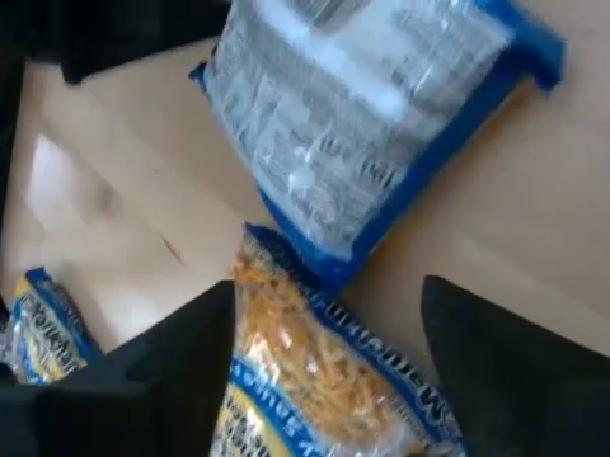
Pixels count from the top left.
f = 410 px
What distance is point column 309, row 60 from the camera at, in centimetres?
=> Approximately 14.0 cm.
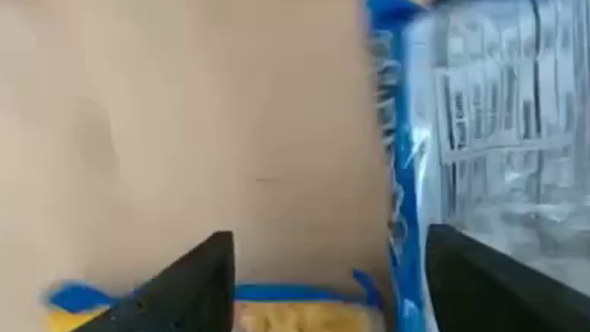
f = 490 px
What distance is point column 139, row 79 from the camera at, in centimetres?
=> Approximately 16.4 cm.
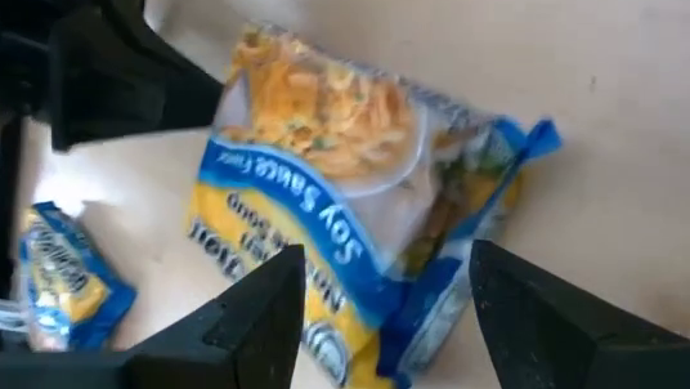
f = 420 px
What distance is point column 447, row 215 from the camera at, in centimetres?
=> Approximately 11.6 cm.
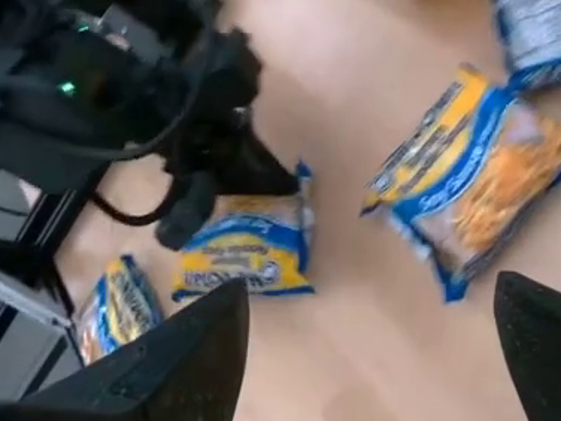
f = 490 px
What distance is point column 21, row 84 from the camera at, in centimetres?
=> Approximately 25.7 cm.
